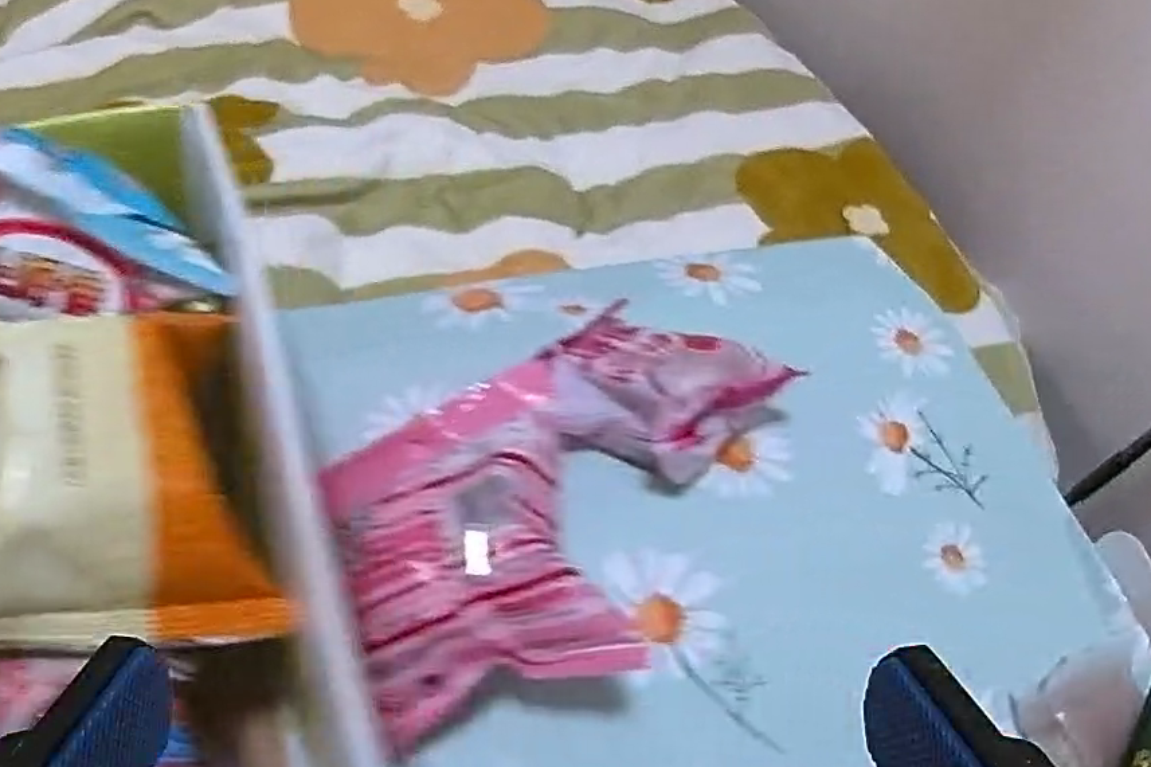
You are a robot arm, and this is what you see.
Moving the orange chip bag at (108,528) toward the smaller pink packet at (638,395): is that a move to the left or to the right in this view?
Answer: right
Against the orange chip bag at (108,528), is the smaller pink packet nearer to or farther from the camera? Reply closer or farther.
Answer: farther
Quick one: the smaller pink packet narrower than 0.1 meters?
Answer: yes
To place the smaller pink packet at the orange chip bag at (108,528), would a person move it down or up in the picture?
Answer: down
